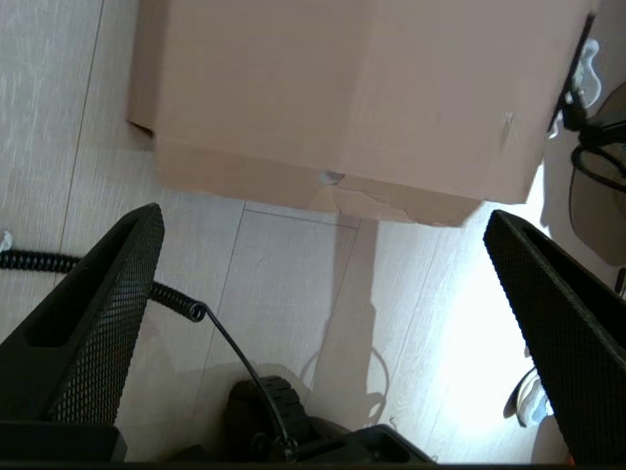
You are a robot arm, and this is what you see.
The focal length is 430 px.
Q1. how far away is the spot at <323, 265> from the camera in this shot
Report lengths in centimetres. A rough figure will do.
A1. 68 cm

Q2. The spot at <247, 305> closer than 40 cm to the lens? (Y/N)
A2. N

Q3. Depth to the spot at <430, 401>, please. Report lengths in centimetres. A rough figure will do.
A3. 97 cm

